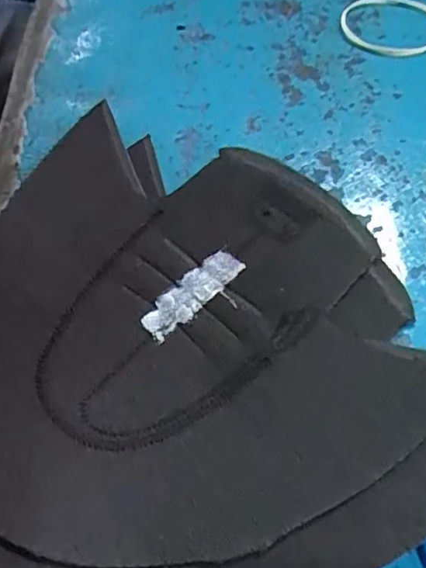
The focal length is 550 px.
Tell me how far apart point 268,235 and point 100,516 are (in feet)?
0.437

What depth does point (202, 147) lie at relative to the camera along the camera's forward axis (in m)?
0.283

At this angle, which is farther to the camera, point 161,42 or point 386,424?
point 161,42

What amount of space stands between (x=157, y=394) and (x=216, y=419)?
0.95 inches

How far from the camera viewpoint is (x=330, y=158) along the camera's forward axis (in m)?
0.281

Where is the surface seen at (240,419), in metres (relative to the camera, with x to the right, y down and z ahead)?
(0.010, 0.049, 0.203)

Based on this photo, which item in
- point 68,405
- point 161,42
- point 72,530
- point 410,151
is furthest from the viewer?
point 161,42

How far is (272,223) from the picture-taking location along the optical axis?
25.2 centimetres

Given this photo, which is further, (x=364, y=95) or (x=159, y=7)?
(x=159, y=7)

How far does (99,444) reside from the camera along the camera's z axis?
0.662ft

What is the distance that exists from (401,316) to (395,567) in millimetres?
96

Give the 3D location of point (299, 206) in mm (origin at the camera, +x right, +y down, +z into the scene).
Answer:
(40, -36, 259)

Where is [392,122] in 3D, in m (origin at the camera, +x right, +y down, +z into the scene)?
(0.095, -0.085, 0.295)

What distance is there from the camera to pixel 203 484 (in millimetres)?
193

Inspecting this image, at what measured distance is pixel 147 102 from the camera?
29.7cm

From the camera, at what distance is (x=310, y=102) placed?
302 mm

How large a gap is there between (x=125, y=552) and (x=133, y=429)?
0.041m

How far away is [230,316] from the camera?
227 mm

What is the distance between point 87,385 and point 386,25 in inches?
10.91

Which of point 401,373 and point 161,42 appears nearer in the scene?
point 401,373

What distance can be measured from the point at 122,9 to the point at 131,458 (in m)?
0.275

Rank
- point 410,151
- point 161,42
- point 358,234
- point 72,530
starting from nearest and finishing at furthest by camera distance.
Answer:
point 72,530 → point 358,234 → point 410,151 → point 161,42

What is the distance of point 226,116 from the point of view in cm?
29.3
